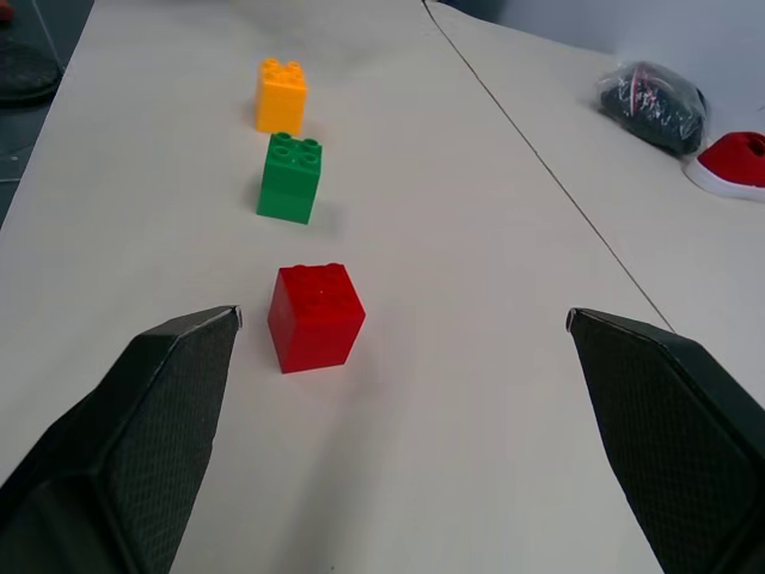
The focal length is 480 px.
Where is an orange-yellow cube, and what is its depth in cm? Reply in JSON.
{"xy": [282, 89], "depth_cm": 31.1}
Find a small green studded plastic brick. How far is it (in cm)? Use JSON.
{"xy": [293, 160], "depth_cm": 25.6}
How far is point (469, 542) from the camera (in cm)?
17.4
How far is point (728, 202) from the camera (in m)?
0.53
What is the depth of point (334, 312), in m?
0.19
